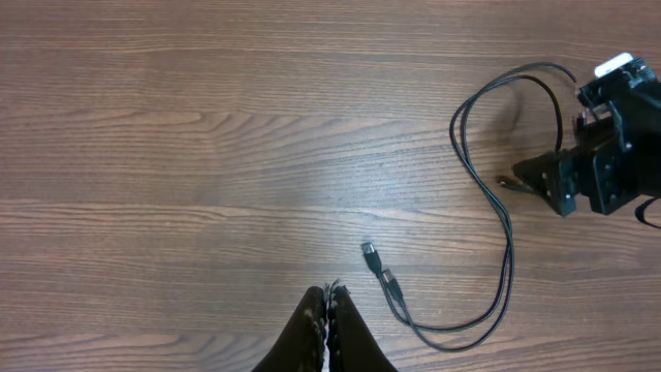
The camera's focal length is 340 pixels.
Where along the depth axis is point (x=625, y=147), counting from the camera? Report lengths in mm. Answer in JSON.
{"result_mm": 301}

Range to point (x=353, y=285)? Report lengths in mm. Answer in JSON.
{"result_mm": 433}

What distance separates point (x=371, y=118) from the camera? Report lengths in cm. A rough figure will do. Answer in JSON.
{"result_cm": 45}

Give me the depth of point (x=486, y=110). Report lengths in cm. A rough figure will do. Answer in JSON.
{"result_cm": 46}

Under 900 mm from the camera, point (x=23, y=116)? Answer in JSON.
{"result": true}

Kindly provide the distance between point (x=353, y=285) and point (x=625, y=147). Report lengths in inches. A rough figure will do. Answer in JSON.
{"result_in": 12}

